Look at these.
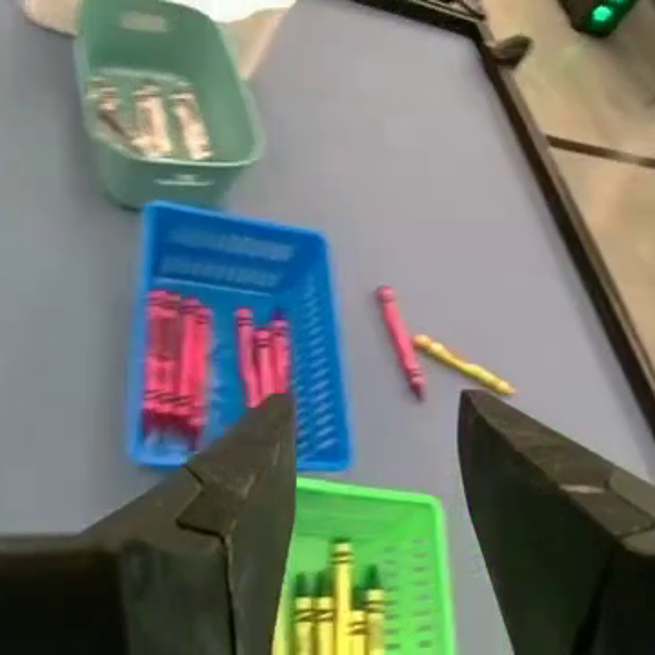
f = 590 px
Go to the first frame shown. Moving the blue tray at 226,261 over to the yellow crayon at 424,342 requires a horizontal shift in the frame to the right.
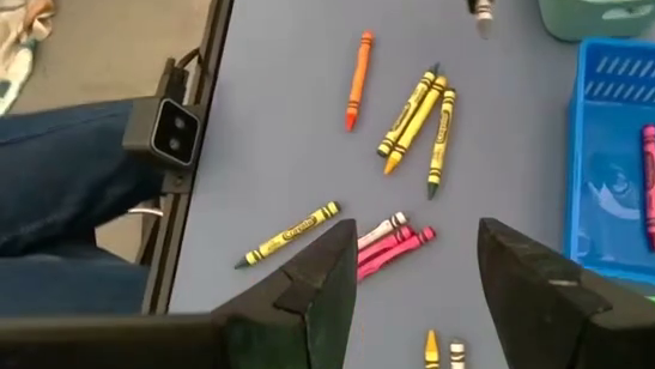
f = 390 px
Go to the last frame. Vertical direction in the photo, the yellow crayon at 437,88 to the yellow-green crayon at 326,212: down.
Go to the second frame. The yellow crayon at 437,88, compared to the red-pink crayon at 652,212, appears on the left side in the image.
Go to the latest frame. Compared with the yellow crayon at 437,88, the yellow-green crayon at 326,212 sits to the left in the photo.
